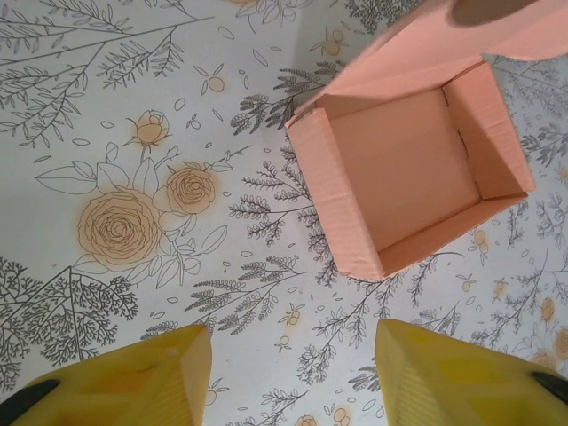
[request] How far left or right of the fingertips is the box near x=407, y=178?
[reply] 86 millimetres to the right
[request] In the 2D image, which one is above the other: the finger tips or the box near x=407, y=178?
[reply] the box near x=407, y=178
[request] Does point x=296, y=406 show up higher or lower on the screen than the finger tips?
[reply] lower
